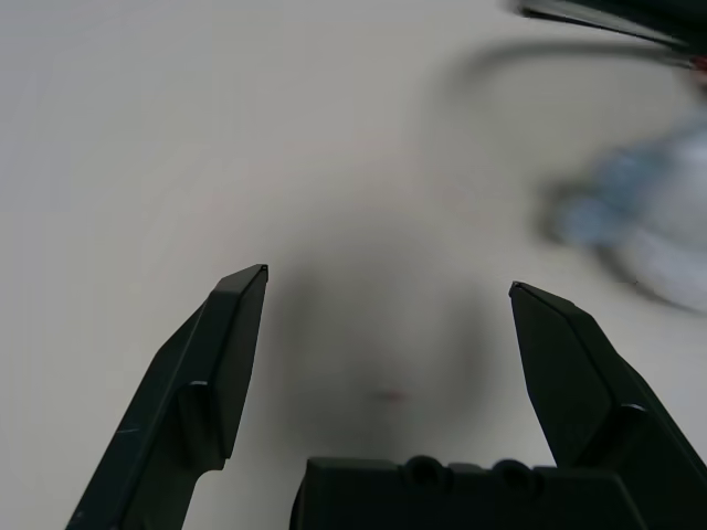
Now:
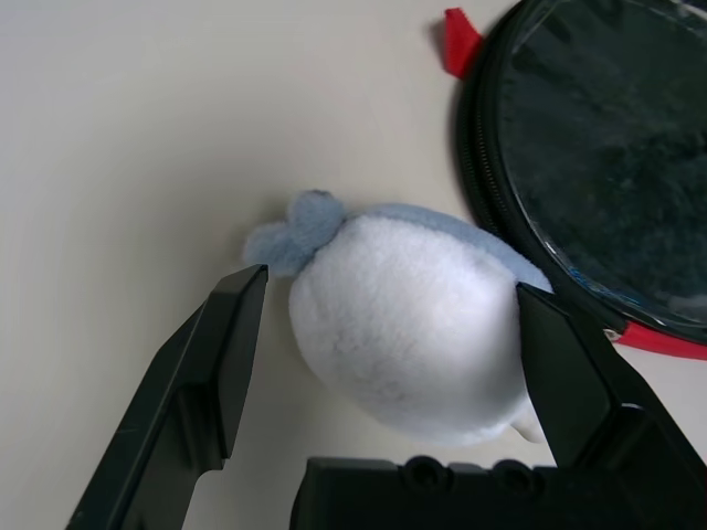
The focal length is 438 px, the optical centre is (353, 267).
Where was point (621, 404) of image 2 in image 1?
on the gripper
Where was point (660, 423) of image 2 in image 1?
on the gripper
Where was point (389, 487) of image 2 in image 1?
on the gripper
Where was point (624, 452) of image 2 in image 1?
on the gripper
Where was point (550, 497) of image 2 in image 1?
on the gripper
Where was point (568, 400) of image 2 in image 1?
on the gripper
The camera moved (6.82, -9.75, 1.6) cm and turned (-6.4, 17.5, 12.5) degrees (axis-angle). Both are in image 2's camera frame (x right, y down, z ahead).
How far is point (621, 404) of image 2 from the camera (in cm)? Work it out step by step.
In image 1: it moves with the camera, so can't triangulate
Depth by eye ≈ 7.7 cm
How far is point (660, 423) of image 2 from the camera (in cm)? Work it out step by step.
In image 1: it moves with the camera, so can't triangulate
Depth by eye ≈ 7.4 cm
